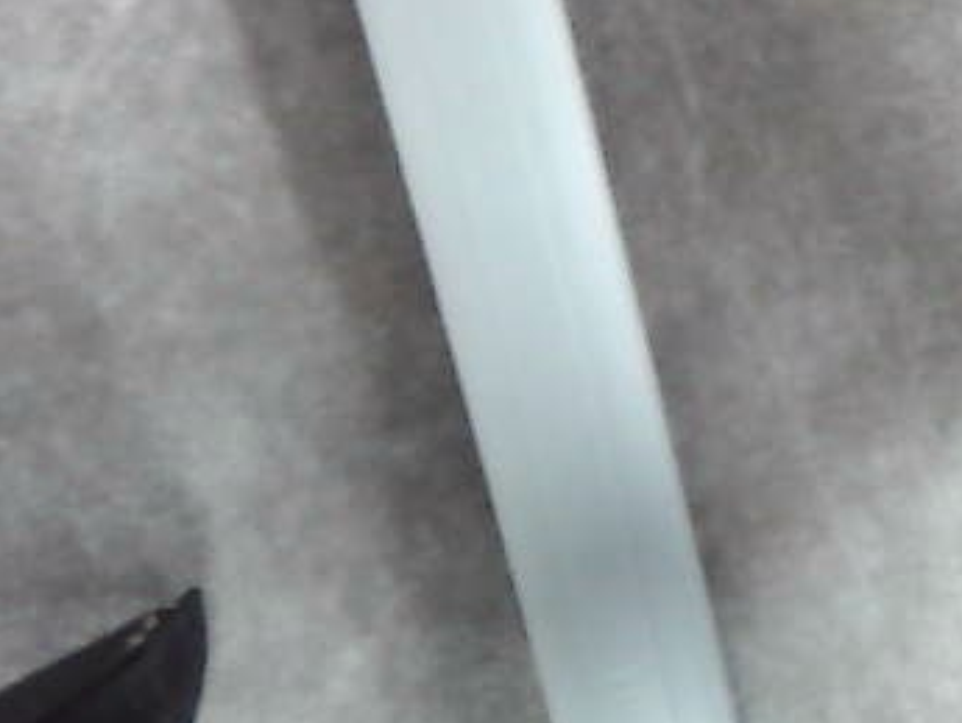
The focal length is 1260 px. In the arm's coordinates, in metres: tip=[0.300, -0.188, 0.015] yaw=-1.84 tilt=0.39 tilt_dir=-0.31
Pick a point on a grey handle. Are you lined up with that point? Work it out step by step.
Grey handle: pixel (536, 344)
Spot straight below the gripper: (637, 632)
Offset right in the image ≈ -0.009 m
Offset up in the image ≈ 0.030 m
Image right, in the arm's axes = (cos(yaw), sin(yaw)) = (cos(-1.84), sin(-1.84)) = (-0.266, -0.964)
Image up, in the arm's axes = (-sin(yaw), cos(yaw)) = (0.964, -0.266)
Move = offset right × image right + offset up × image up = -0.009 × (-0.266, -0.964) + 0.030 × (0.964, -0.266) = (0.031, 0.001) m
New position = tip + move = (0.300, -0.188) + (0.031, 0.001) = (0.331, -0.187) m
Distance to move = √(0.031² + 0.001²) = 0.031 m
Lined up (within 0.02 m)? 0.031 ≥ 0.02, so no
